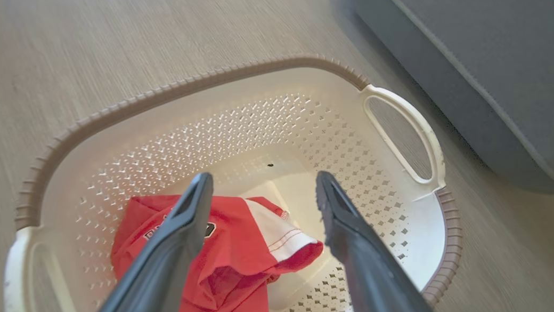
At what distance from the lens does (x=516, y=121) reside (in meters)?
0.339

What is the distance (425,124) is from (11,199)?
16.95 inches

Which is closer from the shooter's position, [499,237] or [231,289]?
[231,289]

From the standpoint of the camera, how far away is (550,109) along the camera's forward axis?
304 mm

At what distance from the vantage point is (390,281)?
63 mm

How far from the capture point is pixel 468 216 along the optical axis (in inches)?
16.59

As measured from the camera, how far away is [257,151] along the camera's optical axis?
337mm

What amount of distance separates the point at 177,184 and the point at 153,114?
0.120 m

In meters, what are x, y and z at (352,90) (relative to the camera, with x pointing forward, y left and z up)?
(0.259, -0.075, 0.065)

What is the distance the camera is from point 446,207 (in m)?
0.223

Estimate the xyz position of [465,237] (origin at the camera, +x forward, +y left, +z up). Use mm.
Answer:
(403, -291, -126)

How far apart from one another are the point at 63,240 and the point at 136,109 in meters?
0.100

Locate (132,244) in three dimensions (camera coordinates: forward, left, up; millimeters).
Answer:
(228, 128, -78)

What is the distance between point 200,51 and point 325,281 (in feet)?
1.223

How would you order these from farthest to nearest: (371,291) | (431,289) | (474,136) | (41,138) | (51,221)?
(474,136) > (41,138) > (431,289) > (51,221) > (371,291)

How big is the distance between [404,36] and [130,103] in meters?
0.422

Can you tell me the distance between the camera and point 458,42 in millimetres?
352

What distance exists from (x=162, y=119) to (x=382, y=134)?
20.4 centimetres

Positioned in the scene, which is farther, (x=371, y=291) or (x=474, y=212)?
(x=474, y=212)

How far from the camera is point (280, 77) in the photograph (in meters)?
0.247

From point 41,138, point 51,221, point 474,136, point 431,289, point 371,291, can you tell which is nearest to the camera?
point 371,291

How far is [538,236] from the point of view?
448 millimetres

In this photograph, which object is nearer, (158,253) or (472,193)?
(158,253)
